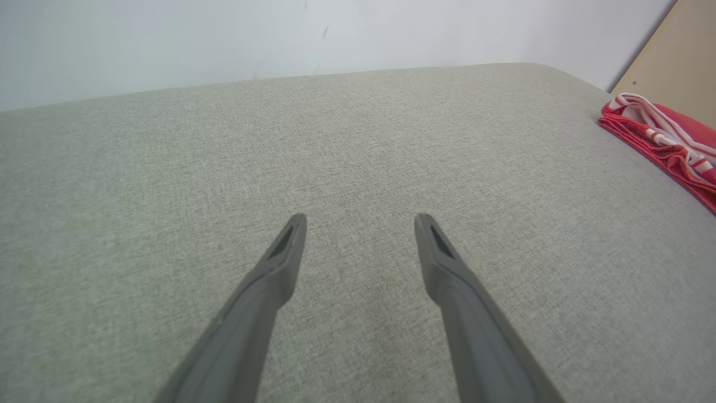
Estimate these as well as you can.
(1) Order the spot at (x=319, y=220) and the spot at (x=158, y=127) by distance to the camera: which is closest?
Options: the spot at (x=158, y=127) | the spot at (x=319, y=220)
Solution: the spot at (x=319, y=220)
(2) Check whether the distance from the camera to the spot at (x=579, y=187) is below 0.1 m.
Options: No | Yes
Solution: No
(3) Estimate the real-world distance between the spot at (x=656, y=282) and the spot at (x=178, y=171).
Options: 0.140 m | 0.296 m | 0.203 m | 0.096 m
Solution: 0.296 m
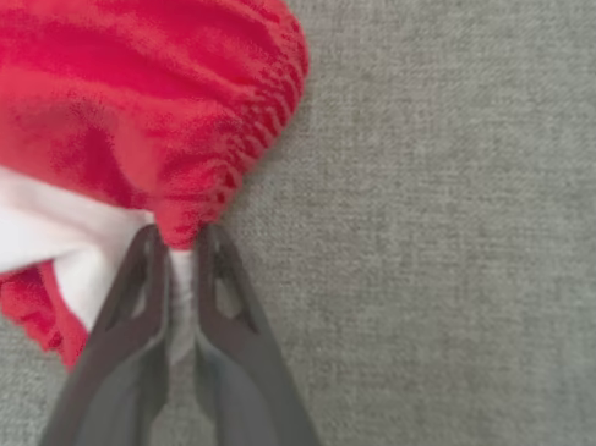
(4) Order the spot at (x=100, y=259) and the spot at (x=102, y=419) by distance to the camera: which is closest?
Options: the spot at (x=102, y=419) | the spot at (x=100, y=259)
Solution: the spot at (x=102, y=419)
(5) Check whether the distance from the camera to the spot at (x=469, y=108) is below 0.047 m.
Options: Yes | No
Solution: No
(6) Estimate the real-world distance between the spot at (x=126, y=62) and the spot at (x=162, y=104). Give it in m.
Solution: 0.008 m.
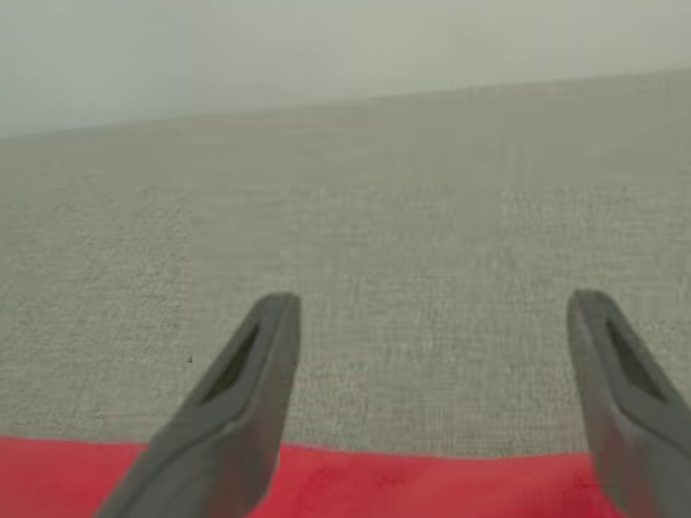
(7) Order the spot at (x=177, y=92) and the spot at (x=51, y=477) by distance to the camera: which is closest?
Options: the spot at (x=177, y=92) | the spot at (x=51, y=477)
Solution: the spot at (x=51, y=477)
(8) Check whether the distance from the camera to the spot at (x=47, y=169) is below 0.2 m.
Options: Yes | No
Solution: No
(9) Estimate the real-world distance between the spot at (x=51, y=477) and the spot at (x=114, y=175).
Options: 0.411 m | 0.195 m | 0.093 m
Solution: 0.195 m
